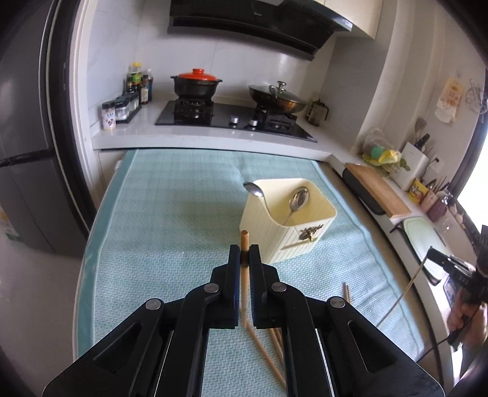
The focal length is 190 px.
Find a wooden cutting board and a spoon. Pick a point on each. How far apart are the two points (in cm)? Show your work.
Wooden cutting board: at (393, 205), depth ≈ 55.7 cm
Spoon: at (299, 199), depth ≈ 43.6 cm
Offset in the image plane ≈ 45.0 cm
Depth offset = 55.7 - 43.6 = 12.1 cm
Straight-line distance = sqrt(offset in the image plane^2 + depth offset^2) = sqrt(45.0^2 + 12.1^2) = 46.6 cm
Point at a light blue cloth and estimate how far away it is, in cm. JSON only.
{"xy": [168, 219], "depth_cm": 42.0}
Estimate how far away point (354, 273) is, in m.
0.410
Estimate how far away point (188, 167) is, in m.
0.582
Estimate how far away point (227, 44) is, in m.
0.834
